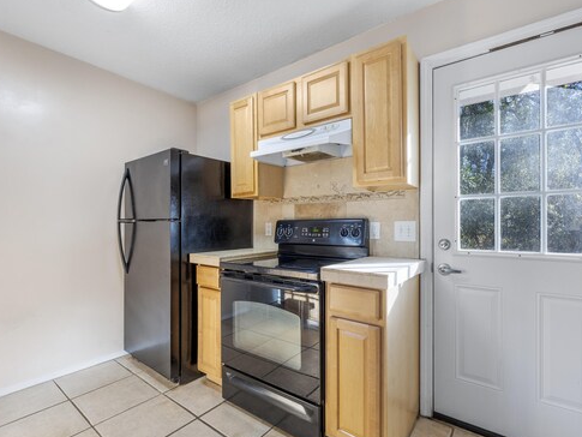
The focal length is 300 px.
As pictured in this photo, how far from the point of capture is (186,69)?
2588 millimetres

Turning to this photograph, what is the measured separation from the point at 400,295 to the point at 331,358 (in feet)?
1.51

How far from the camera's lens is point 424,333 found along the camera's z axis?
1784 mm

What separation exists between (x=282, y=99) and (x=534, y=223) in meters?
1.67

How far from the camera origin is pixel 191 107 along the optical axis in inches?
129

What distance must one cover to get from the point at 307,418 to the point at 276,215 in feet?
4.94

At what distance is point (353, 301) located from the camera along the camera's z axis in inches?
55.2

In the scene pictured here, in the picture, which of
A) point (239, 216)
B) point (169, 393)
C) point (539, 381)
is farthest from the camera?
point (239, 216)

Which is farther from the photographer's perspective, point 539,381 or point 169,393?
point 169,393

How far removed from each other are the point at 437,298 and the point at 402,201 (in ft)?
2.03

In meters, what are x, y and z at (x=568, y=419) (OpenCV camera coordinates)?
(1.31, 0.95, 1.41)

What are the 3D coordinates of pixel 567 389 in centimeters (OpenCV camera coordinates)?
(131, 81, 142)

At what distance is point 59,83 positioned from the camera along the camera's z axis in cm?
234

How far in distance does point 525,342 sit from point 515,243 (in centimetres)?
50

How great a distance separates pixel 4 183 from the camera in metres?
2.08

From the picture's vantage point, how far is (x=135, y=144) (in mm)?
2786

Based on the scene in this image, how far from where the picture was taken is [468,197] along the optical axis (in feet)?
5.58

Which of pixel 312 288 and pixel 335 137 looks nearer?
pixel 312 288

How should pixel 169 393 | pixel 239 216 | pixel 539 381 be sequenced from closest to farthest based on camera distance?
pixel 539 381 → pixel 169 393 → pixel 239 216

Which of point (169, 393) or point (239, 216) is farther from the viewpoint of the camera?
point (239, 216)

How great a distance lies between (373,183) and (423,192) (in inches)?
13.0

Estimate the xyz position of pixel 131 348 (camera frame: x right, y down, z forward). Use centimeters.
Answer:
(-136, 111, 255)

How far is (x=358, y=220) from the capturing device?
6.60 feet
